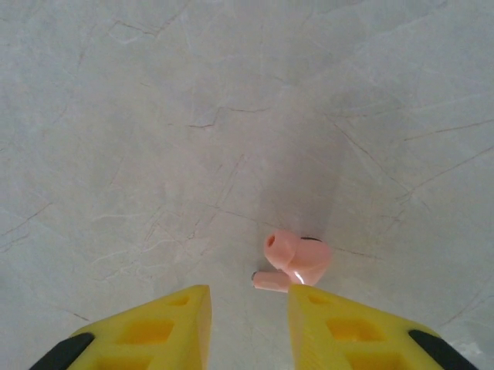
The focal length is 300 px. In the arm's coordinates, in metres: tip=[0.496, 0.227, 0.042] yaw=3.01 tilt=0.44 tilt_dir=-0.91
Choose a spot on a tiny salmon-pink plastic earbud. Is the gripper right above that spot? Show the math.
Tiny salmon-pink plastic earbud: at (301, 260)
Where the gripper would land: (267, 270)
Offset right in the image: about 0.013 m
Offset up in the image: about 0.008 m
Image right, in the arm's axes = (cos(yaw), sin(yaw)) = (cos(3.01), sin(3.01)) = (-0.991, 0.131)
Image up, in the arm's axes = (-sin(yaw), cos(yaw)) = (-0.131, -0.991)
Move = offset right * image right + offset up * image up = 0.013 * (-0.991, 0.131) + 0.008 * (-0.131, -0.991) = (-0.014, -0.006) m
New position = tip + move = (0.496, 0.227) + (-0.014, -0.006) = (0.482, 0.221) m
Length of the move = sqrt((-0.014)^2 + (-0.006)^2) = 0.015 m
Lined up (within 0.02 m)? 0.015 < 0.02, so yes
